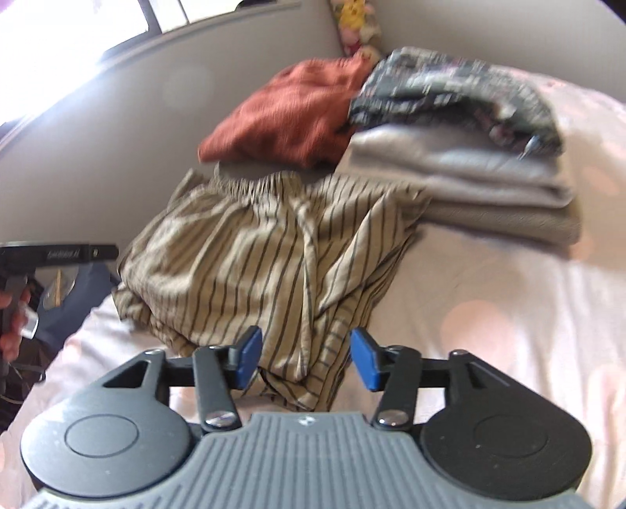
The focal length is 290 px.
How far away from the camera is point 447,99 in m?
0.203

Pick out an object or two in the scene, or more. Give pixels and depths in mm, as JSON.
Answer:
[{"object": "bed", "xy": [488, 313], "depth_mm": 210}]

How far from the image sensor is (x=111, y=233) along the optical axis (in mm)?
941

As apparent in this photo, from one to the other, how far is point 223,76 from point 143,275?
3.857 ft

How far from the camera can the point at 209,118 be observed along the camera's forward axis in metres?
1.099

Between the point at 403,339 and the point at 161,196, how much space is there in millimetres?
1130

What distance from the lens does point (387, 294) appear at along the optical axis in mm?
252

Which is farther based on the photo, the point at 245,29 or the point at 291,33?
the point at 291,33

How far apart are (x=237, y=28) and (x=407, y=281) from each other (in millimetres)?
1383

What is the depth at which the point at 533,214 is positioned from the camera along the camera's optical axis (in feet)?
0.699

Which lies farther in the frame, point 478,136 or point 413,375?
point 478,136

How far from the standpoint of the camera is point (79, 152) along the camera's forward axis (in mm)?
738

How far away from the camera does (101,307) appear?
354 millimetres

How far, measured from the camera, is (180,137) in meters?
1.034

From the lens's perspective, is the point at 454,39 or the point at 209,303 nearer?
the point at 209,303

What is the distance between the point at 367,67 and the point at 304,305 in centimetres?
41.5

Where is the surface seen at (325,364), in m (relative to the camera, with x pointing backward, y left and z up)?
(-0.188, -0.012, -0.067)

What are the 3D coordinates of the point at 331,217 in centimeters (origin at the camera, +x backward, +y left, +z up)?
(-25.6, -2.1, 4.1)
